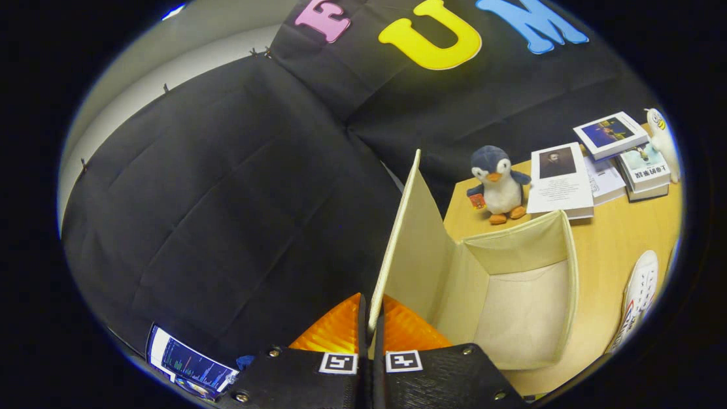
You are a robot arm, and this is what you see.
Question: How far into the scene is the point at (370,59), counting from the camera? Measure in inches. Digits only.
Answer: 26.0

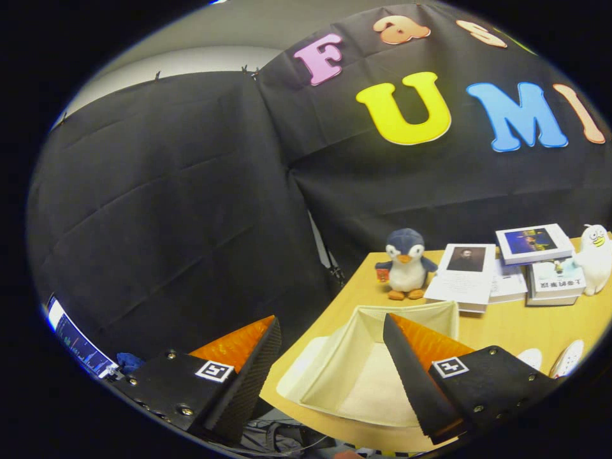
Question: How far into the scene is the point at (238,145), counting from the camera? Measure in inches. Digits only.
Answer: 30.9

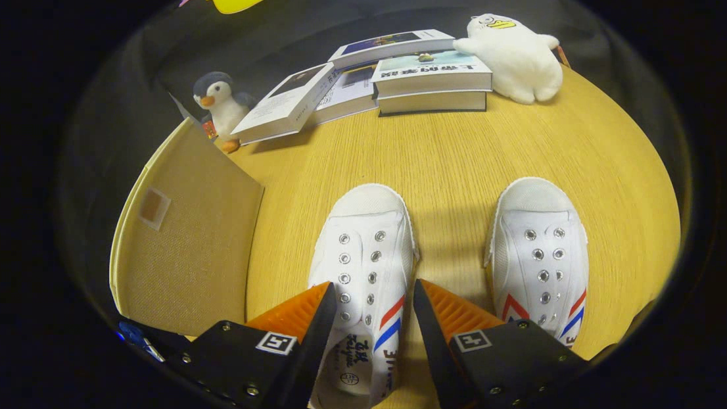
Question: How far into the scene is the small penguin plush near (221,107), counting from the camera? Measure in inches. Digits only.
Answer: 14.5

